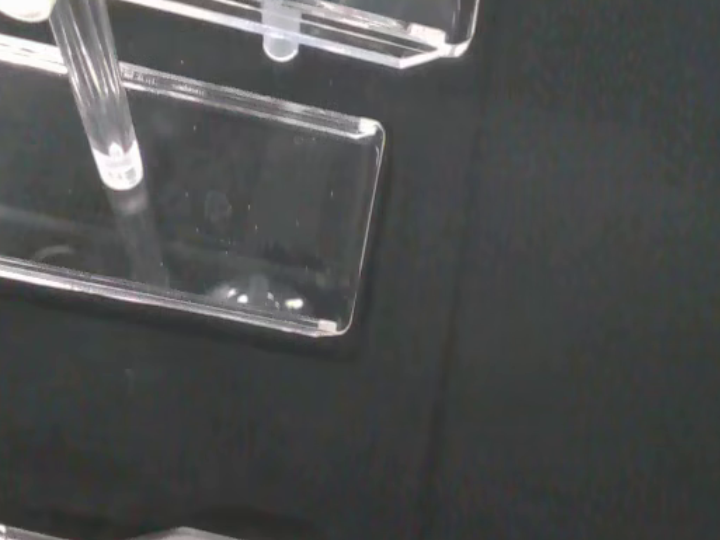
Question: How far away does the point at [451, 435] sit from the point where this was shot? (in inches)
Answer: Maybe 13 inches.

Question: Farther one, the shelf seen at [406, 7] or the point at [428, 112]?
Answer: I think the point at [428, 112].

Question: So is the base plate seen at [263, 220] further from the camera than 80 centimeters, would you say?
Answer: Nope.

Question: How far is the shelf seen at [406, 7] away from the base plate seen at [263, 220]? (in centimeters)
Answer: Estimated: 19 centimeters.

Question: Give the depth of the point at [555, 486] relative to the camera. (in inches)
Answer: Approximately 13 inches.

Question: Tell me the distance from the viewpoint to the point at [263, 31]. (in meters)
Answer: 0.17 meters.

